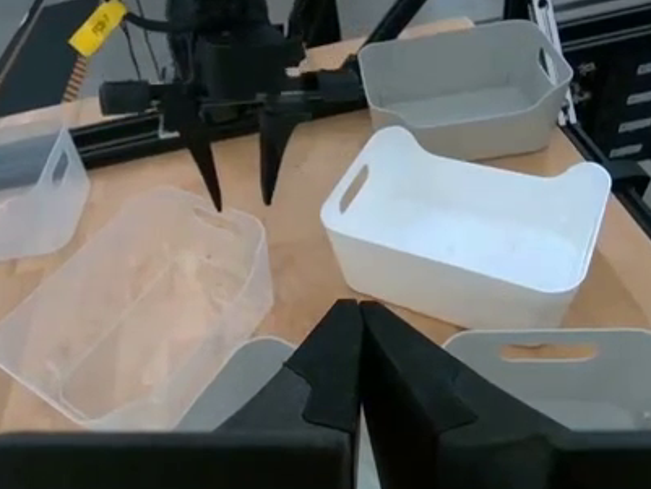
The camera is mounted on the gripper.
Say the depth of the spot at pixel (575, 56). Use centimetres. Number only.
64.8
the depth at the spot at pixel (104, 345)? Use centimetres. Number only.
45.5
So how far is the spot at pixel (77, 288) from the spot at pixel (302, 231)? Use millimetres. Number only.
227
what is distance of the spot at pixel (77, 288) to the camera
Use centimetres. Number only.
50.6
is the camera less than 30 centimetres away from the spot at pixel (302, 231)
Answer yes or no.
no
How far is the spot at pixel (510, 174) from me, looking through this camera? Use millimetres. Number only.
443
